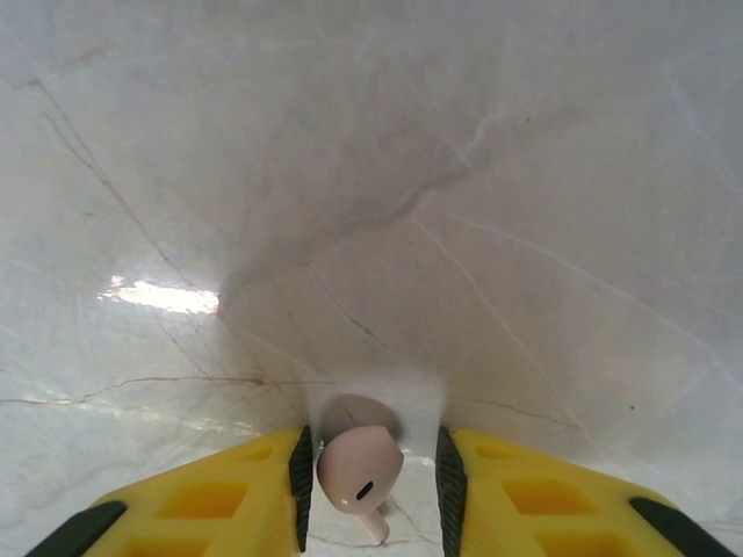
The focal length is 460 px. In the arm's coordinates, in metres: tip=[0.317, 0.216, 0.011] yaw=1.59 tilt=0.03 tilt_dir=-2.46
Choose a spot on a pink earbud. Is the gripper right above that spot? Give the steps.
Pink earbud: at (360, 464)
Where the gripper would land: (373, 452)
Gap right in the picture ≈ -0.002 m
Gap up in the picture ≈ 0.005 m (measured parallel to the ground, though from here the point appears below the landing spot)
Picture right, in the arm's axes = (cos(yaw), sin(yaw)) = (cos(1.59), sin(1.59)) = (-0.019, 1.000)
Picture up, in the arm's axes = (-sin(yaw), cos(yaw)) = (-1.000, -0.019)
Move = gap right × picture right + gap up × picture up = -0.002 × (-0.019, 1.000) + 0.005 × (-1.000, -0.019) = (-0.005, -0.002) m
Goal = tip + move = (0.317, 0.216) + (-0.005, -0.002) = (0.312, 0.214) m
Length of the move = √((-0.005)² + (-0.002)²) = 0.005 m
Lined up (within 0.02 m)? 0.005 < 0.02, so yes
